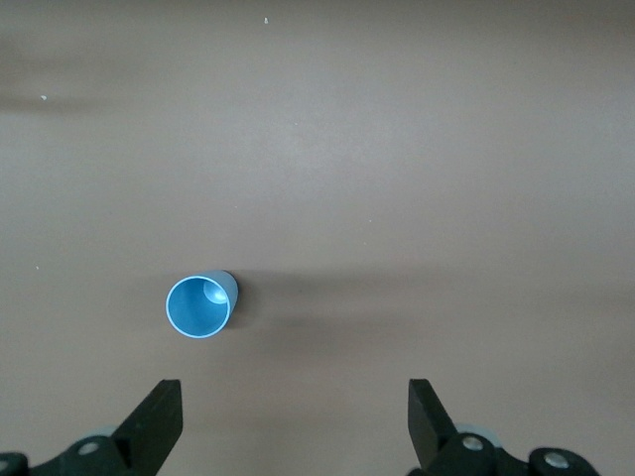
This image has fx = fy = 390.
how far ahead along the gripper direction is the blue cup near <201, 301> 39.1 centimeters.
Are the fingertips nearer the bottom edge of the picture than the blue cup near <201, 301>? Yes.
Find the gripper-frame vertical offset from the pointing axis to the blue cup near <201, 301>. Down 5.9 centimeters.
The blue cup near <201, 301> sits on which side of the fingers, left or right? Left.
